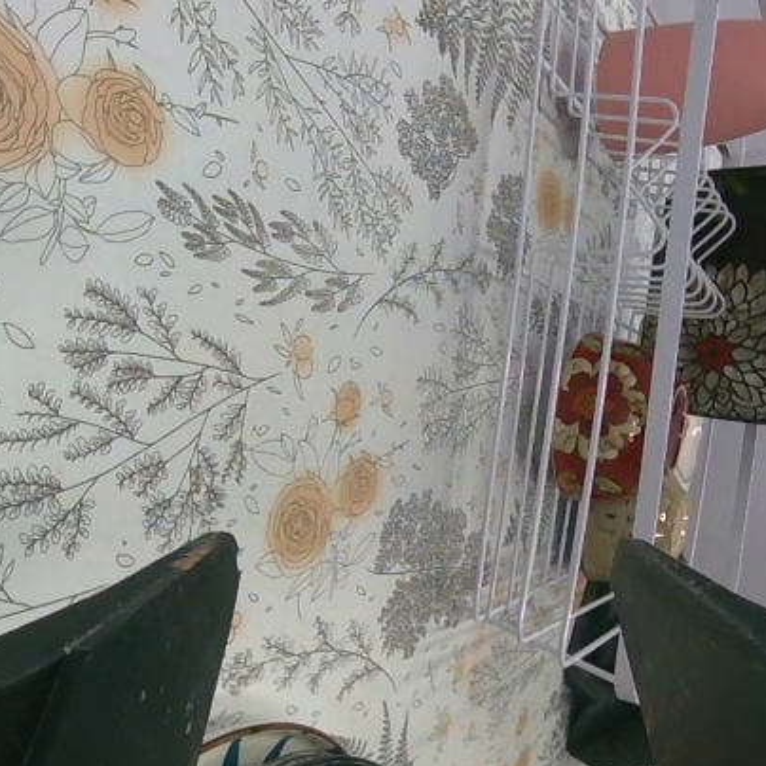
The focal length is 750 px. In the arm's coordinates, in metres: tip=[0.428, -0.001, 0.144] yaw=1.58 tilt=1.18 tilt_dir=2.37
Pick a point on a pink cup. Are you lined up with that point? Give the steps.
Pink cup: pixel (751, 99)
Going straight down, the gripper lands at: (52, 488)
Gap right in the image ≈ 0.328 m
Gap up in the image ≈ 0.170 m
Image right, in the arm's axes = (cos(yaw), sin(yaw)) = (cos(1.58), sin(1.58)) = (-0.009, 1.000)
Image up, in the arm's axes = (-sin(yaw), cos(yaw)) = (-1.000, -0.009)
Move = gap right × image right + gap up × image up = 0.328 × (-0.009, 1.000) + 0.170 × (-1.000, -0.009) = (-0.173, 0.326) m
Goal = tip + move = (0.428, -0.001) + (-0.173, 0.326) = (0.255, 0.325) m
Length of the move = √((-0.173)² + 0.326²) = 0.369 m
Lined up (within 0.02 m)? 0.369 ≥ 0.02, so no
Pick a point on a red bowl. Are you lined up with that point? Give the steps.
Red bowl: pixel (624, 418)
Going straight down, the gripper lands at: (52, 488)
Gap right in the image ≈ 0.327 m
Gap up in the image ≈ -0.006 m (measured parallel to the ground, though from here the point appears above the landing spot)
Image right, in the arm's axes = (cos(yaw), sin(yaw)) = (cos(1.58), sin(1.58)) = (-0.009, 1.000)
Image up, in the arm's axes = (-sin(yaw), cos(yaw)) = (-1.000, -0.009)
Move = gap right × image right + gap up × image up = 0.327 × (-0.009, 1.000) + (-0.006) × (-1.000, -0.009) = (0.003, 0.327) m
Goal = tip + move = (0.428, -0.001) + (0.003, 0.327) = (0.431, 0.326) m
Length of the move = √(0.003² + 0.327²) = 0.327 m
Lined up (within 0.02 m)? 0.327 ≥ 0.02, so no
